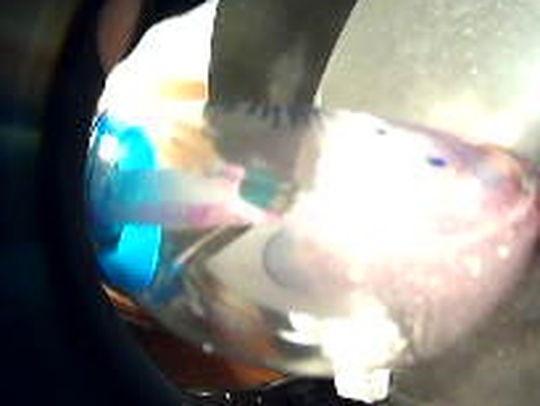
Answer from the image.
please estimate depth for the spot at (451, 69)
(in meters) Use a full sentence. The spot at (451, 69) appears at a camera distance of 0.081 meters.
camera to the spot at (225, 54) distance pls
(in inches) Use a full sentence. Along the camera's viewing axis, the spot at (225, 54) is 11.4 inches out.
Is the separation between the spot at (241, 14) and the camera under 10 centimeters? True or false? false
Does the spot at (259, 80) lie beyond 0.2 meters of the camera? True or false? true
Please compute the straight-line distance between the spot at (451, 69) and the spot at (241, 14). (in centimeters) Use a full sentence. The distance of the spot at (451, 69) from the spot at (241, 14) is about 28.2 centimeters.
